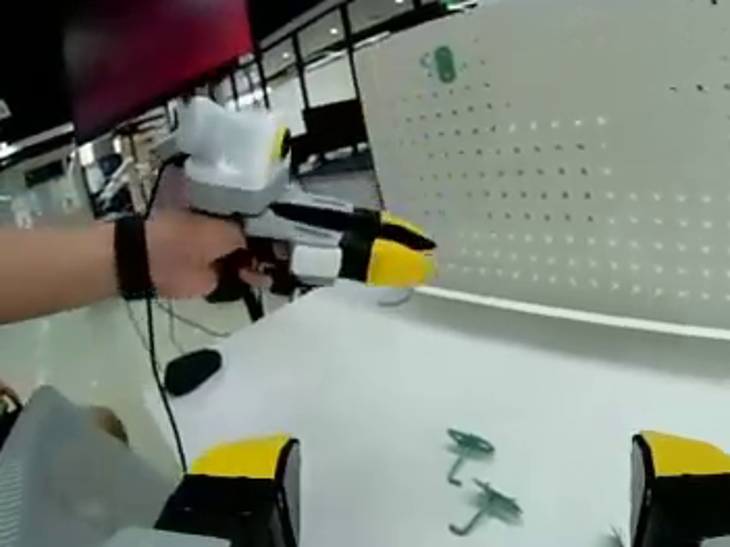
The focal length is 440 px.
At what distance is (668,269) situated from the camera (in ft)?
1.195

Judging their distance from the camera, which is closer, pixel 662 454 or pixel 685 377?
pixel 662 454

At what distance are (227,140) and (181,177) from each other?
0.053 m

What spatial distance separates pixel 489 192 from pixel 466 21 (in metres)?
0.205

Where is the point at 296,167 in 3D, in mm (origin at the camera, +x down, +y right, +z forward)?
(-721, -494, 2982)

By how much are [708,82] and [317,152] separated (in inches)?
113.84

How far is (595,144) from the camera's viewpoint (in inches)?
14.73

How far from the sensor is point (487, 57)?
0.424 meters

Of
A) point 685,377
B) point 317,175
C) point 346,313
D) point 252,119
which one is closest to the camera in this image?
point 252,119

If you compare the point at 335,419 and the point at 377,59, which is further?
the point at 377,59

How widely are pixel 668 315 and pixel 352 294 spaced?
1.611 ft

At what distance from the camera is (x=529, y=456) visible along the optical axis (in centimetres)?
31.5

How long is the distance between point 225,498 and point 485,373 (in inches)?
15.49

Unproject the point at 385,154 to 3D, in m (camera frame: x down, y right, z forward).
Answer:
(-0.168, 0.027, 0.612)

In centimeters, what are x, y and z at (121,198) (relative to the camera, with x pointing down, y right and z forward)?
(-71.5, -267.0, 418.0)

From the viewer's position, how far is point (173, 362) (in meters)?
0.588

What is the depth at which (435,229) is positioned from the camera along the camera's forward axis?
59.6 centimetres

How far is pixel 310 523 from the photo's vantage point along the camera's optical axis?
31.5 centimetres

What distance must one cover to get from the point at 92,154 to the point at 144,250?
5.956 meters

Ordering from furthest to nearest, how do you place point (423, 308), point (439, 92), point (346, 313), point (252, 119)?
point (346, 313) > point (423, 308) > point (439, 92) > point (252, 119)

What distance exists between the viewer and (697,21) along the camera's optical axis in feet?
0.801

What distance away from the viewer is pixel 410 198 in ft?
1.999

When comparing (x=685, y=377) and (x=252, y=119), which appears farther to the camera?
(x=685, y=377)
